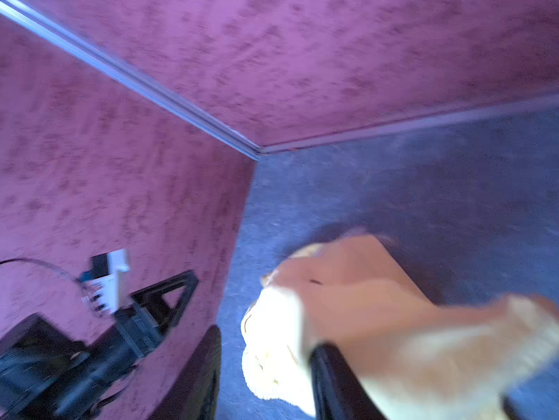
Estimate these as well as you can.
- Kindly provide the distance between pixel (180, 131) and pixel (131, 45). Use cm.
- The actual distance between pixel (180, 131) and pixel (131, 45) is close to 23.0 centimeters.
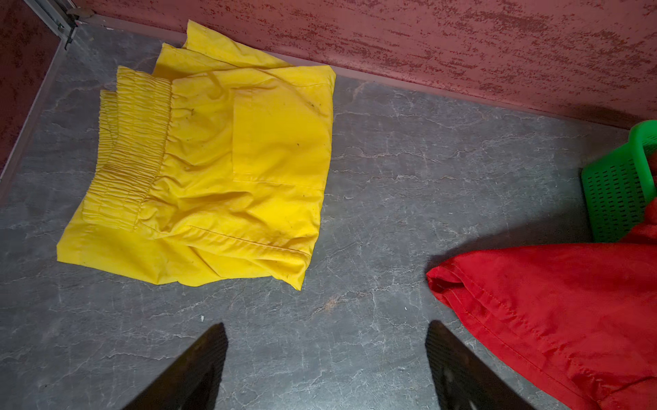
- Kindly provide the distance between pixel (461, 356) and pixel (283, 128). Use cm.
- The actual distance between pixel (461, 356) and pixel (283, 128) is close to 28.7 centimeters.
